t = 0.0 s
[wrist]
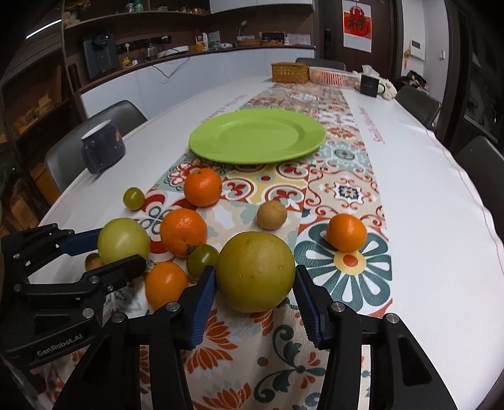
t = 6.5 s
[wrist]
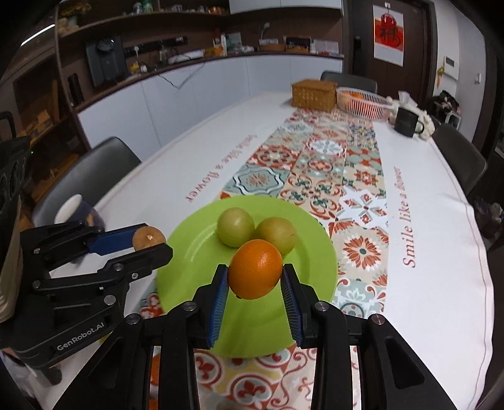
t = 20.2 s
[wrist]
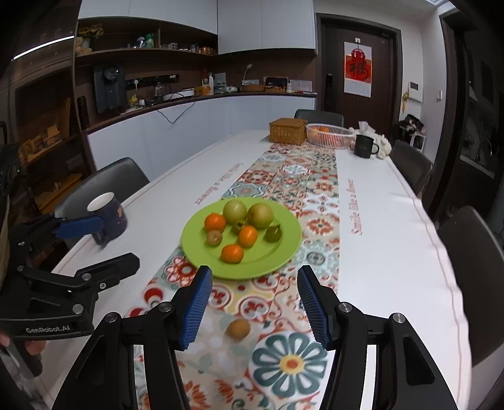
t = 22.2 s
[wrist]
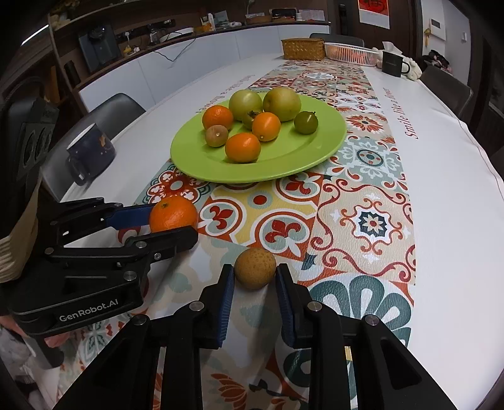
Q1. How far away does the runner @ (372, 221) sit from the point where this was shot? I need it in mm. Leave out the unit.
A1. 137

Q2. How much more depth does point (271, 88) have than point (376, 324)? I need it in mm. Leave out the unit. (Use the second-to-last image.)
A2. 1616

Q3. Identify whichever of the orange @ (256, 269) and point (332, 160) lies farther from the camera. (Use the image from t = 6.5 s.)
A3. point (332, 160)

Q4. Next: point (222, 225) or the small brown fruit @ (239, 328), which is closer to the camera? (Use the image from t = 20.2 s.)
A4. small brown fruit @ (239, 328)

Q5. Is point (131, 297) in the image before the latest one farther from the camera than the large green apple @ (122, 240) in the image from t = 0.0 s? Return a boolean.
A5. true

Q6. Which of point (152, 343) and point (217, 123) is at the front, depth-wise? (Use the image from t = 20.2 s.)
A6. point (152, 343)

